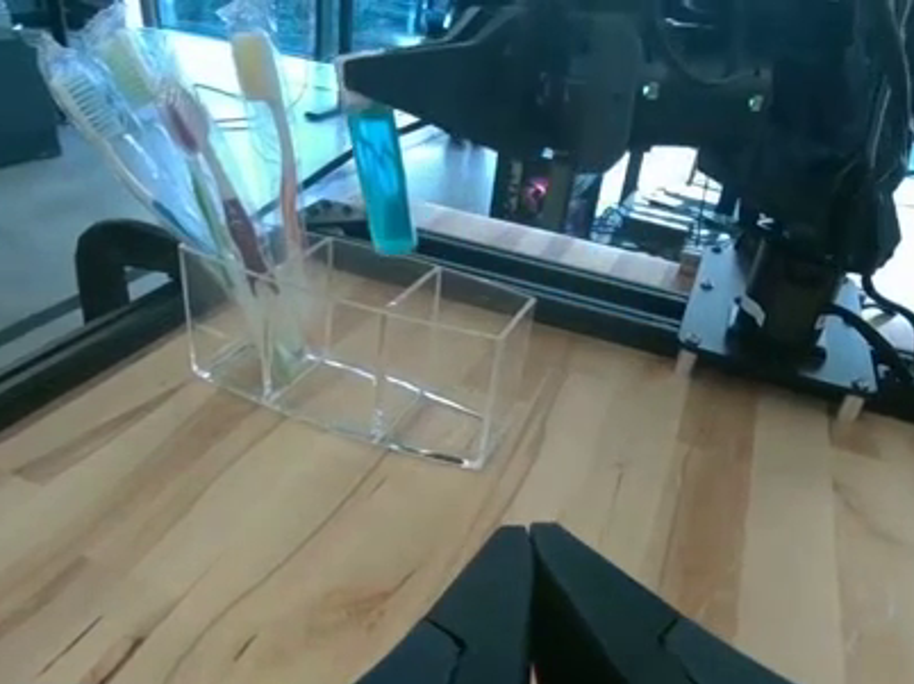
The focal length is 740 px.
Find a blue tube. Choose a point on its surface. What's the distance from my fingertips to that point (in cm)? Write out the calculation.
Where the fingertips would meet: pixel (534, 544), depth ≈ 11.0 cm
Blue tube: pixel (378, 176), depth ≈ 34.4 cm
Forward = object depth − fingertip depth = 34.4 − 11.0 = 23.4 cm
Right of the fingertips ≈ -5.1 cm
Down from the fingertips ≈ -13.1 cm
Straight-line distance = √(forward² + right² + down²) = √(23.4² + (-5.1)² + (-13.1)²) = 27.3 cm
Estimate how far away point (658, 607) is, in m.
0.077
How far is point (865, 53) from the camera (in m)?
0.364
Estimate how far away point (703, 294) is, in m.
0.536
